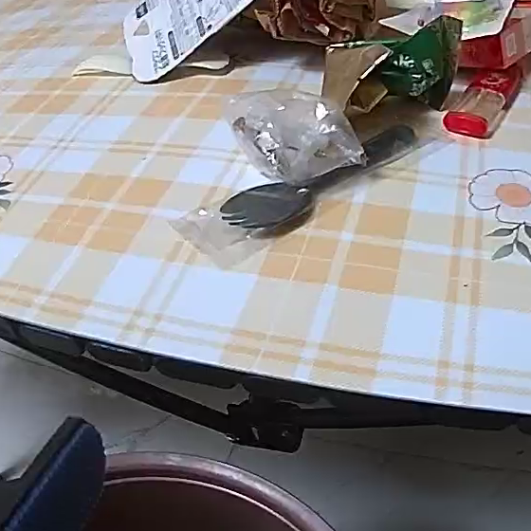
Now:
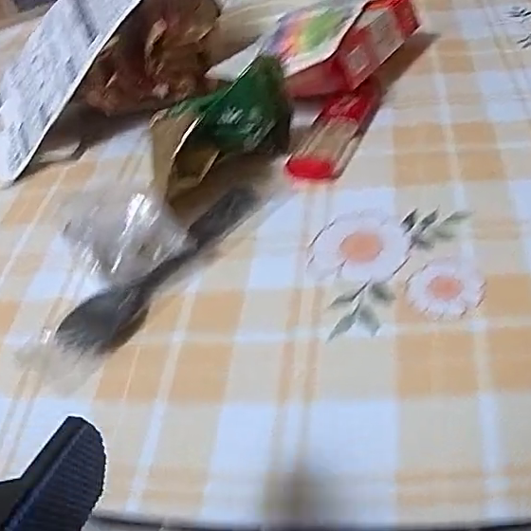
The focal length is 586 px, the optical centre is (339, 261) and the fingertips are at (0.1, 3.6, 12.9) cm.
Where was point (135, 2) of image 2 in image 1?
out of view
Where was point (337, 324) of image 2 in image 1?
[497, 250]
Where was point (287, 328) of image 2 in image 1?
[453, 245]
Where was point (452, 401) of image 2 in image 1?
out of view
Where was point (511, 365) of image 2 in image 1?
out of view
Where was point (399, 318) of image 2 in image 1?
out of view
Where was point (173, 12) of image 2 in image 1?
out of view
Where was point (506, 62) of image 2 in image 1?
out of view
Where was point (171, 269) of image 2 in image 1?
[339, 178]
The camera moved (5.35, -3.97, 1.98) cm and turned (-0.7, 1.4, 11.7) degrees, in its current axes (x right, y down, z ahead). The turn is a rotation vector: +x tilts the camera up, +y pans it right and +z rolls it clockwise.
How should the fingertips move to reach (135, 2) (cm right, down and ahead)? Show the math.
Same point in image 1: out of view, so can't triangulate
Estimated depth ~ 26.7 cm
Right of the camera ~ -10.5 cm
Down from the camera ~ -13.3 cm
Offset = (right, down, depth) - fingertips = (-10.5, -13.3, 26.7) - (0.1, 3.6, 12.9) = (-10.6, -16.9, 13.8) cm
If I closed now, would that point be between the fingertips? no
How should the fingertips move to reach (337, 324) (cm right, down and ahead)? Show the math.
Same point in image 1: (497, 250)
Lens distortion: small
With the camera's turn undone = (497, 250) rotated by (0.7, -1.4, -11.7) degrees = (476, 213)
Parallax in x = 476 - 337 = 139 px
Pixels from centre = 476 - 339 = 137 px
Depth = (focal length * move right - pixels from centre * move ahead) / parallax = (586 * 5.35 - 137 * 1.98) / 139 = (3135.1 - 271.26) / 139 = 2863.84 / 139 = 20.6 cm
Right of the camera = (x - centre x) * depth / focal length = (337 - 339) * 20.6 / 586 = -0.1 cm
Down from the camera = (y - centre y) * depth / focal length = (324 - 261) * 20.6 / 586 = 2.2 cm
Offset = (right, down, depth) - fingertips = (-0.1, 2.2, 20.6) - (0.1, 3.6, 12.9) = (-0.2, -1.4, 7.7) cm
If I closed now, would that point be between the fingertips? no
